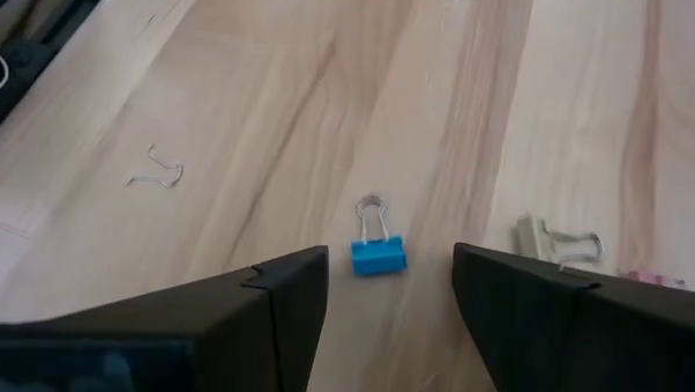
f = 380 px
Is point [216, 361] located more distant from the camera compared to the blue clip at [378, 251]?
No
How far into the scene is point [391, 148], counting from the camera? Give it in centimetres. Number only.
12.7
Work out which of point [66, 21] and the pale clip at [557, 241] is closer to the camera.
pale clip at [557, 241]
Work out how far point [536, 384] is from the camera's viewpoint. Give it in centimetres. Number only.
7.1
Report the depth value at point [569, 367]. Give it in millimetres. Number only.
63
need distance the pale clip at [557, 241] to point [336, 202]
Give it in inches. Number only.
2.7
